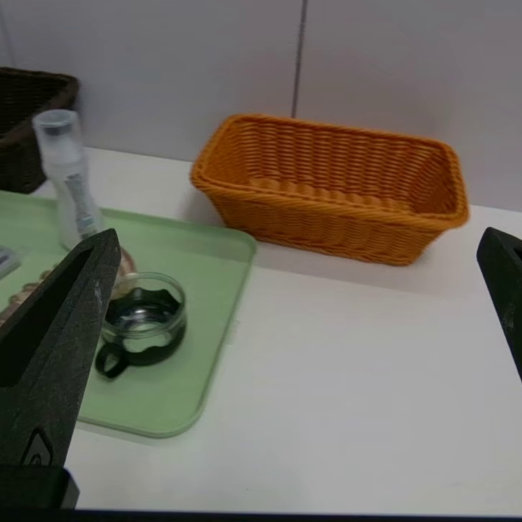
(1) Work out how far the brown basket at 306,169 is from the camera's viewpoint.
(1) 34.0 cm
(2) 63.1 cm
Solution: 2
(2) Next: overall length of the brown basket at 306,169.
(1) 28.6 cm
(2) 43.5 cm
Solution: 1
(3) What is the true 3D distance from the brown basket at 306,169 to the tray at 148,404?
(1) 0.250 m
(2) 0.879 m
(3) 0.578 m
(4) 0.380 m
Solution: 4
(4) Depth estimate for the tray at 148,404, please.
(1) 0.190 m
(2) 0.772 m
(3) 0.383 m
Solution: 3
